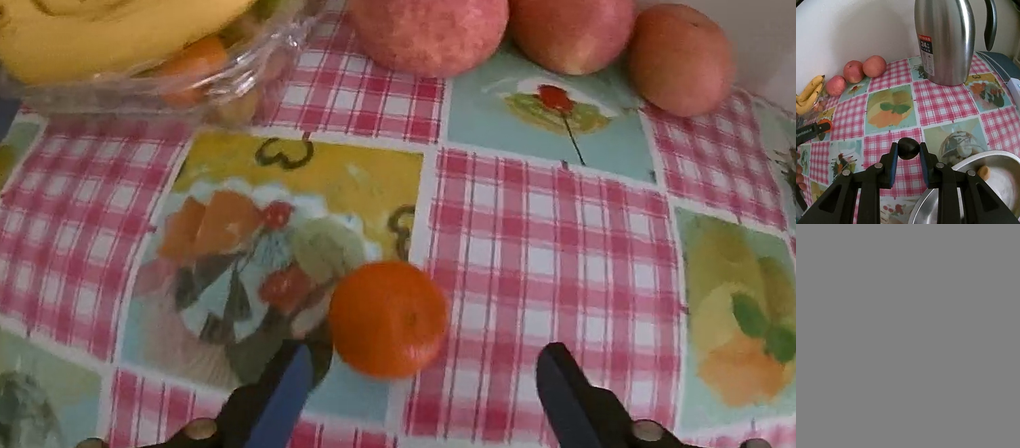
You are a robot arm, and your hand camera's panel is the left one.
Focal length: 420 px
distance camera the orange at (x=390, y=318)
Approx. 124 millimeters.
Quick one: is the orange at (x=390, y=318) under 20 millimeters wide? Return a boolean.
False
